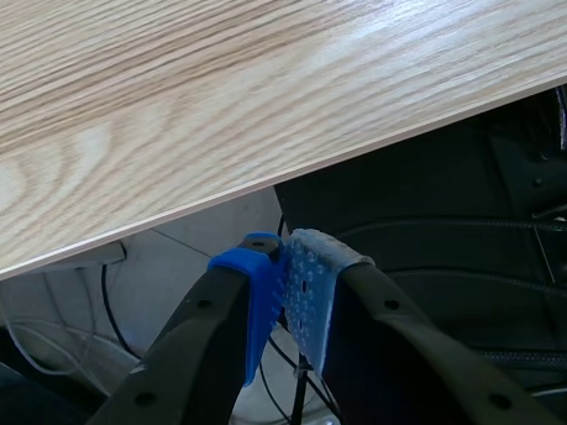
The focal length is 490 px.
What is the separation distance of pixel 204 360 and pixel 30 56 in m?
0.13

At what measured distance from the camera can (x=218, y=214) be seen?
2.872ft

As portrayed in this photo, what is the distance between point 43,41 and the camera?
6.02 inches

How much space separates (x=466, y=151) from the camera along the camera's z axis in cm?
36.8

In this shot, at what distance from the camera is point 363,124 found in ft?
0.48

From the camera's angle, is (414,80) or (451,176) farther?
(451,176)

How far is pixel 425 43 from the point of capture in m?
0.14

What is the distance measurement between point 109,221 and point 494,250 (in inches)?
11.80

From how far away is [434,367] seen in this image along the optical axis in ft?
0.24

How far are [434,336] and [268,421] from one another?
0.85m

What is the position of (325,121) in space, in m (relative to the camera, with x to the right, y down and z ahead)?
(0.012, -0.027, 0.147)

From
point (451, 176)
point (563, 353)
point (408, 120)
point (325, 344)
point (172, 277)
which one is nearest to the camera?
point (325, 344)

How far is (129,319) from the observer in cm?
87.2

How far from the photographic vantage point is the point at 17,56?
153 mm

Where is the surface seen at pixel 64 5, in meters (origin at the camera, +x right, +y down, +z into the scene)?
(-0.070, -0.067, 0.153)

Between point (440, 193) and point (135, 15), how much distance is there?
27.5cm

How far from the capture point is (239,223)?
2.863 ft

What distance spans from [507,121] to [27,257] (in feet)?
1.08

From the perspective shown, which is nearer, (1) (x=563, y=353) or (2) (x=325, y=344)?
(2) (x=325, y=344)

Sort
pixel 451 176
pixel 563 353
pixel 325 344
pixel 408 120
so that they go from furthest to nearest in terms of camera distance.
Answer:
pixel 451 176 → pixel 563 353 → pixel 408 120 → pixel 325 344

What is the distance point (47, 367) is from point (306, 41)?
0.89 meters

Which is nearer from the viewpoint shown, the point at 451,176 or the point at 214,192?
the point at 214,192

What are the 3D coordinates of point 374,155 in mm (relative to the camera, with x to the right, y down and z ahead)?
(68, -43, 374)
